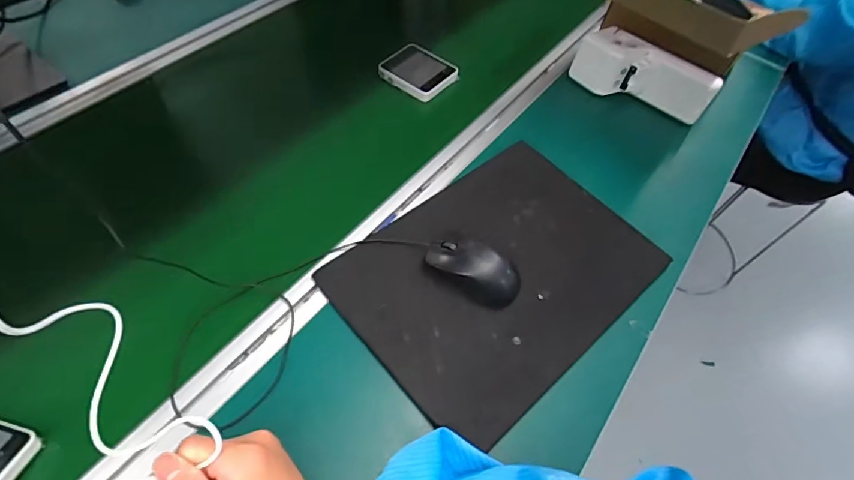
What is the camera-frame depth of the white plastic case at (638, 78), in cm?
70.7
